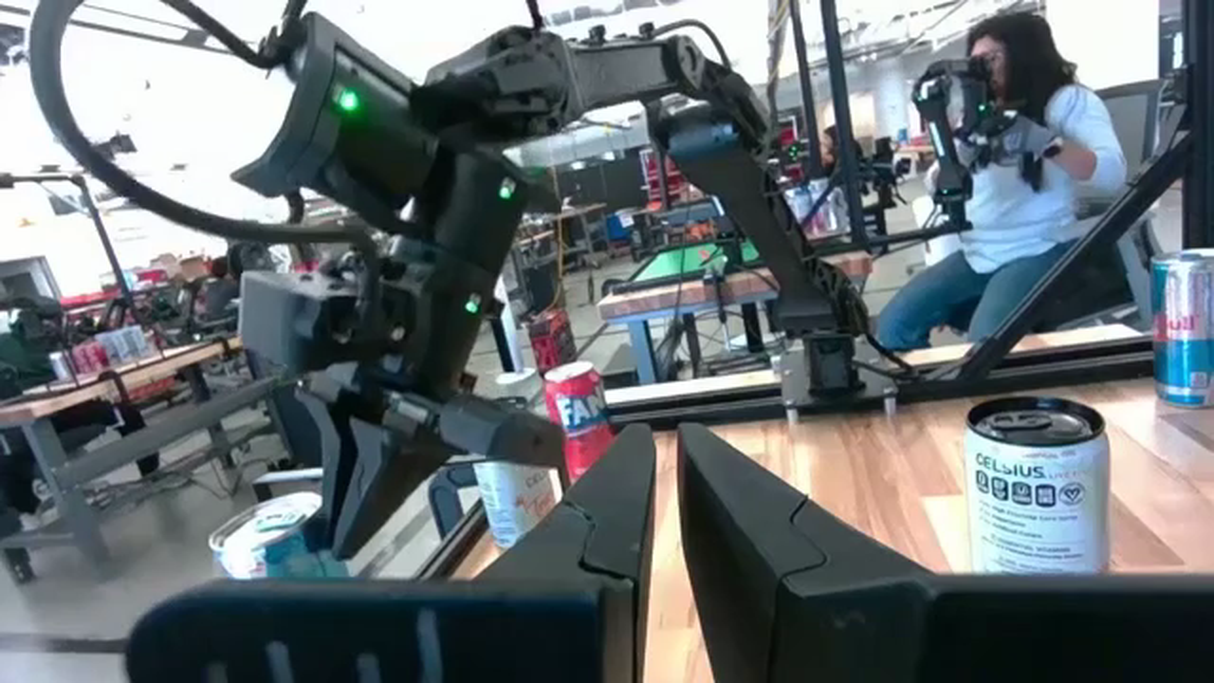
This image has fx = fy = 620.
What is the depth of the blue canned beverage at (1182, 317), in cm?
56.8
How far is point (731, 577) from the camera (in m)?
0.07
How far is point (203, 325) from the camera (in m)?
3.57
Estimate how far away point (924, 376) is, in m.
0.71
